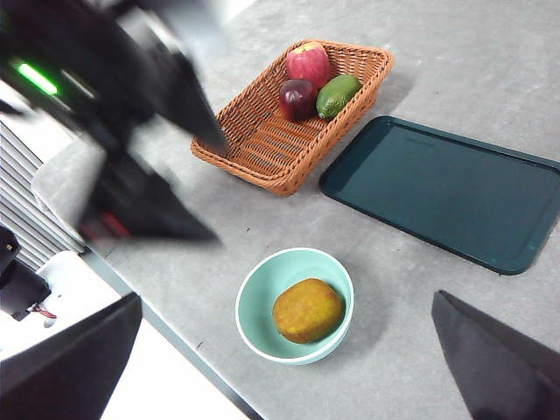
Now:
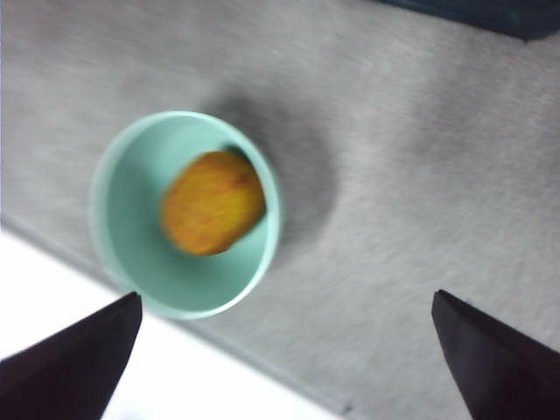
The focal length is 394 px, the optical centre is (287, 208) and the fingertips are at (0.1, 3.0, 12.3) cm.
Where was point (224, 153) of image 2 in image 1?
[322, 281]
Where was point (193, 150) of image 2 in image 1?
[302, 277]
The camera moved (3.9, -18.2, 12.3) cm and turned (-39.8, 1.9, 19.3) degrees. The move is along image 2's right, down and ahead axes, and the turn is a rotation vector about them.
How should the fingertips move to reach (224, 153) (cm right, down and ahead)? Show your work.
In image 1: (322, 281)
Lens distortion: small
Without the rotation = (322, 281) rotated by (39.8, -1.9, -19.3) degrees = (286, -24)
Parallax in y = -24 − 153 = -177 px
Pixels from centre = -24 − 208 = -232 px
Depth = (focal length × move down − pixels from centre × move ahead) ÷ parallax = (394 × (-18.2) − (-232) × 12.3) ÷ (-177) = (-7170.8 − (-2853.6)) ÷ (-177) = -4317.2 ÷ (-177) = 24.4 cm
Right of the camera = (x − centre x) × depth ÷ focal length = (224 − 287) × 24.4 ÷ 394 = -3.9 cm
Down from the camera = (y − centre y) × depth ÷ focal length = (153 − 208) × 24.4 ÷ 394 = -3.4 cm
From the fingertips = (right, down, depth) − fingertips = (-3.9, -3.4, 24.4) − (0.1, 3.0, 12.3) = (-4.0, -6.4, 12.1) cm
Is that point where the fingertips would close? no
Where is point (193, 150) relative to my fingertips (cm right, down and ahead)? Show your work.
In image 1: (302, 277)
Lens distortion: small
Without the rotation = (302, 277) rotated by (39.8, -1.9, -19.3) degrees = (263, -20)
Parallax in y = -20 − 150 = -170 px
Pixels from centre = -20 − 208 = -228 px
Depth = (focal length × move down − pixels from centre × move ahead) ÷ parallax = (394 × (-18.2) − (-228) × 12.3) ÷ (-170) = (-7170.8 − (-2804.4)) ÷ (-170) = -4366.4 ÷ (-170) = 25.7 cm
Right of the camera = (x − centre x) × depth ÷ focal length = (193 − 287) × 25.7 ÷ 394 = -6.1 cm
Down from the camera = (y − centre y) × depth ÷ focal length = (150 − 208) × 25.7 ÷ 394 = -3.8 cm
From the fingertips = (right, down, depth) − fingertips = (-6.1, -3.8, 25.7) − (0.1, 3.0, 12.3) = (-6.2, -6.8, 13.4) cm
Is that point where the fingertips would close? no
